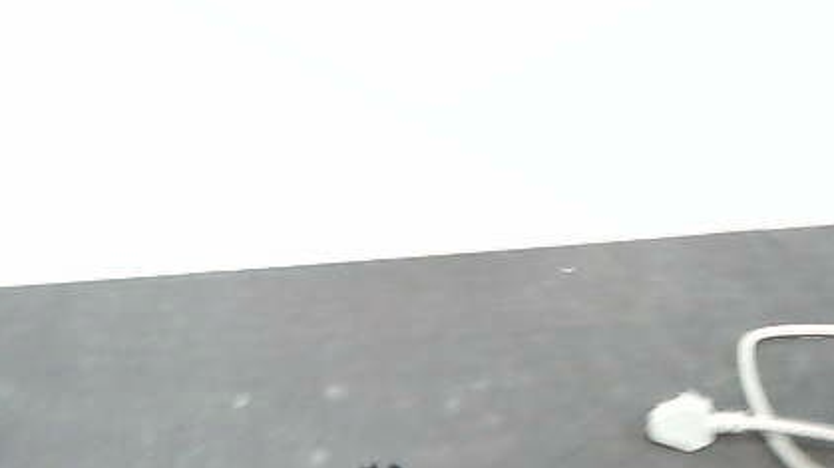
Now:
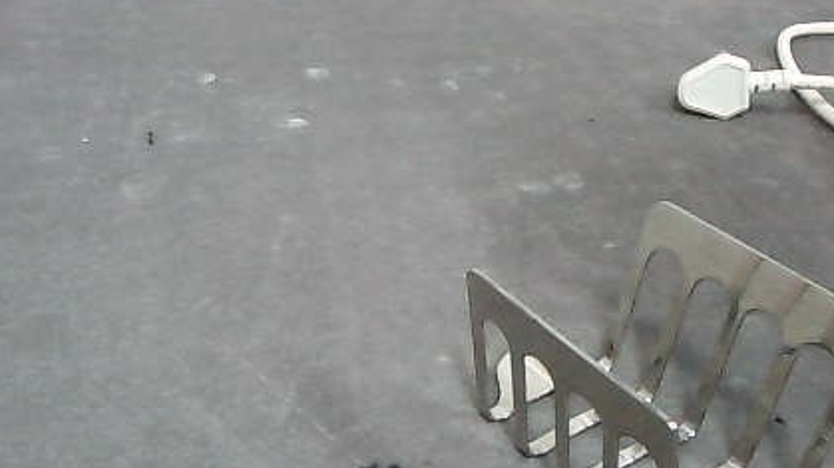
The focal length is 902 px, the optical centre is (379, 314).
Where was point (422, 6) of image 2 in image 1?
[427, 302]
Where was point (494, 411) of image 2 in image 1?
out of view
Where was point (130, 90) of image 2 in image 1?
[173, 420]
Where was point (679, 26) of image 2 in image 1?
[654, 326]
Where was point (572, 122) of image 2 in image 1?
[557, 456]
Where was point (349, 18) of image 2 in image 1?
[362, 319]
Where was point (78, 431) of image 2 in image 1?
out of view
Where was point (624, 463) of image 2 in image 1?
out of view
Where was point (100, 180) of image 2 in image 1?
out of view
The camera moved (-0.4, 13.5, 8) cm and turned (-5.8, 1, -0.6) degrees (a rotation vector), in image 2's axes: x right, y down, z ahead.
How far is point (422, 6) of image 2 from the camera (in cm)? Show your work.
Same point in image 1: (427, 302)
Lens distortion: small
Without the rotation = (427, 302) rotated by (5.8, -1, 0.6) degrees = (412, 211)
Shift in y = 211 − 6 = 205 px
Pixels from centre = 211 − 314 = -103 px
Depth = (focal length × move down − pixels from centre × move ahead) / shift = (902 × 13.5 − (-103) × 8) / 205 = (12177 − (-824)) / 205 = 13001 / 205 = 63.4 cm
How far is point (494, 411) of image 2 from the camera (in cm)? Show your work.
Same point in image 1: out of view, so can't triangulate
Depth by eye ≈ 29.8 cm
